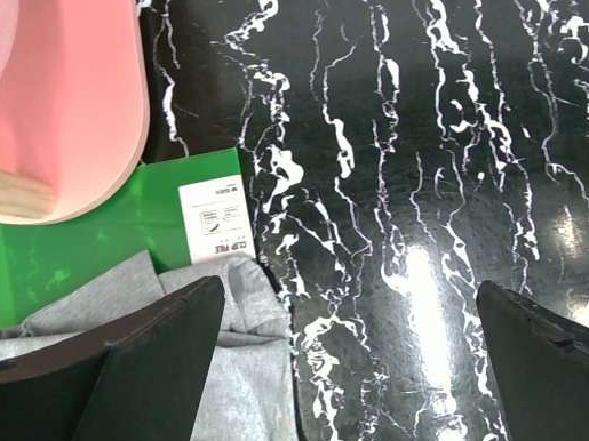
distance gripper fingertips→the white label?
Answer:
around 24.8 centimetres
